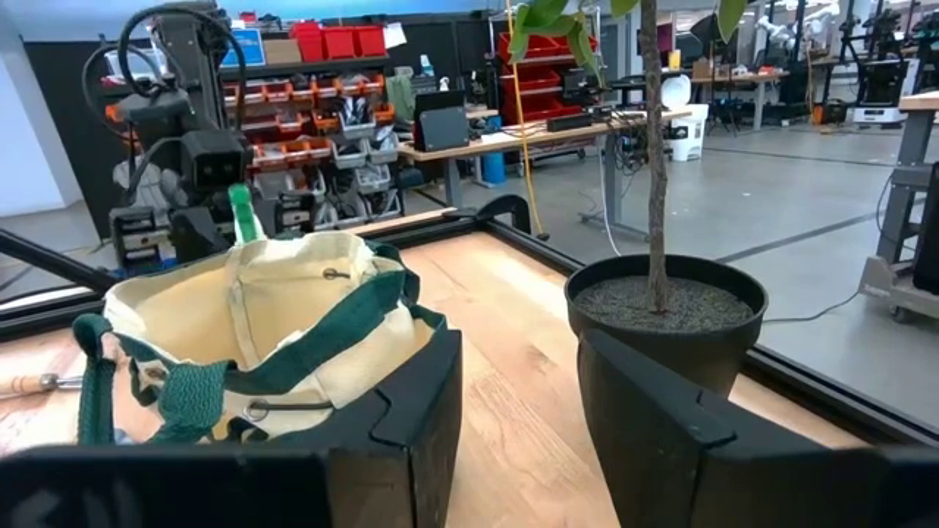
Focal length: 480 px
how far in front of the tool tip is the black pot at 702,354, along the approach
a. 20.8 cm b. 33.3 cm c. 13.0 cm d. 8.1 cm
c
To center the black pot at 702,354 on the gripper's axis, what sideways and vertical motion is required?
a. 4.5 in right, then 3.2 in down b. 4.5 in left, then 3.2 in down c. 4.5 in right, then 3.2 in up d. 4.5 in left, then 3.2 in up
a
